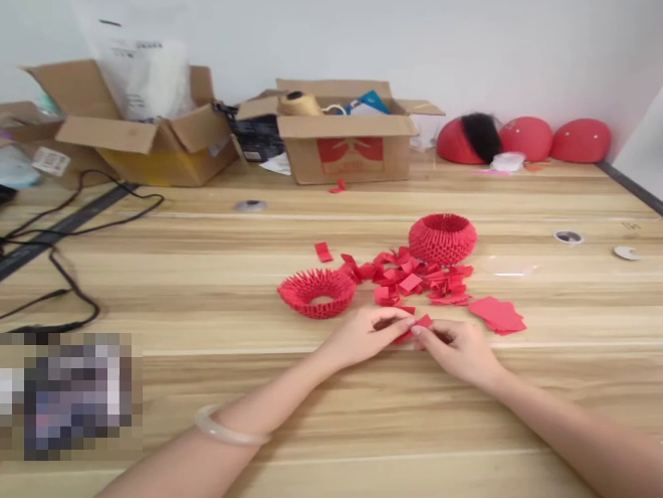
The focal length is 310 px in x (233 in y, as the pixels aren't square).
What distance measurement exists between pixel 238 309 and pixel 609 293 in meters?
0.534

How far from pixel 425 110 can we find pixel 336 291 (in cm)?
57.0

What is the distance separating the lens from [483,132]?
31.29 inches

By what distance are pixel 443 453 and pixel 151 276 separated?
1.646ft

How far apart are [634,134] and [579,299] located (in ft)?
2.424

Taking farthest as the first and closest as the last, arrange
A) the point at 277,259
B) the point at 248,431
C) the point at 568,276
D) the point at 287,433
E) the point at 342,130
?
the point at 342,130
the point at 277,259
the point at 568,276
the point at 287,433
the point at 248,431

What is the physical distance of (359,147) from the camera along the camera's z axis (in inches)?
28.40

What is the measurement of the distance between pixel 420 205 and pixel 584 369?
511mm

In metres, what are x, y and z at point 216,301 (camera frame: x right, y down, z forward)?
(-0.151, 0.100, 0.482)

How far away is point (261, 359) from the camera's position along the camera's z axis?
378mm

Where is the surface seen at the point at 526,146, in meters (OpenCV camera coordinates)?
(0.533, -0.381, 0.827)

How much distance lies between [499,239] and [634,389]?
0.372 meters

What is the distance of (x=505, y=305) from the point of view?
0.377 metres

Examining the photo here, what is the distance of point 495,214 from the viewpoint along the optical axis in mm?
614

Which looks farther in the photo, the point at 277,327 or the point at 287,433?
the point at 277,327

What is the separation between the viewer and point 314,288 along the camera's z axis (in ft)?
1.474

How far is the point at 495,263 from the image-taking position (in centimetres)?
46.1

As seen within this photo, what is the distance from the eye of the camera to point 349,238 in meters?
0.574

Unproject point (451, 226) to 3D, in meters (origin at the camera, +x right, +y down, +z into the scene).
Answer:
(0.170, -0.046, 0.437)

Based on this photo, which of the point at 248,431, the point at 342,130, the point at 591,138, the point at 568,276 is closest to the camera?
the point at 248,431

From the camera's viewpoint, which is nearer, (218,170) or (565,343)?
(565,343)

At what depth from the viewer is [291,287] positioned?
0.435m
